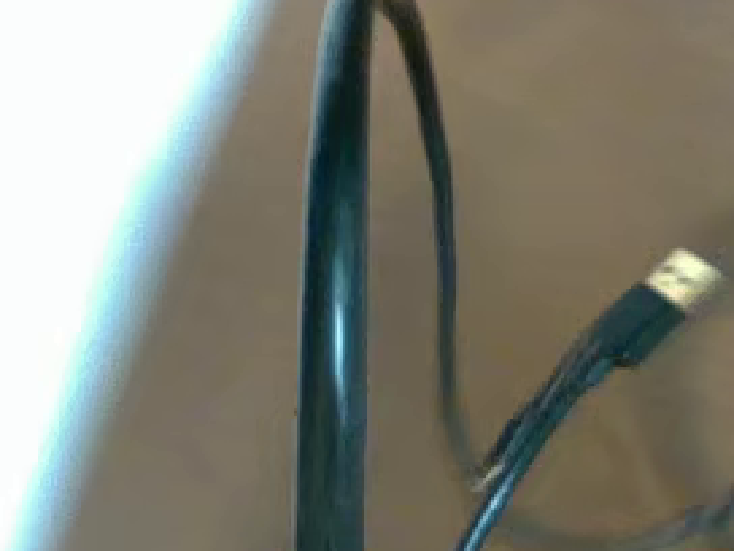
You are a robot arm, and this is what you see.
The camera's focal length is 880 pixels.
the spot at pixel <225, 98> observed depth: 563 mm.
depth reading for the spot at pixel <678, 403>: 397 mm.
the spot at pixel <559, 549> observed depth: 401 mm.
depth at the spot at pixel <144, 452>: 517 mm.
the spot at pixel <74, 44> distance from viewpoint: 468 mm.
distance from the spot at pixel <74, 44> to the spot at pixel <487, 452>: 303 mm.
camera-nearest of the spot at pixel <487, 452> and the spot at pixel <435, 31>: The spot at pixel <487, 452>.
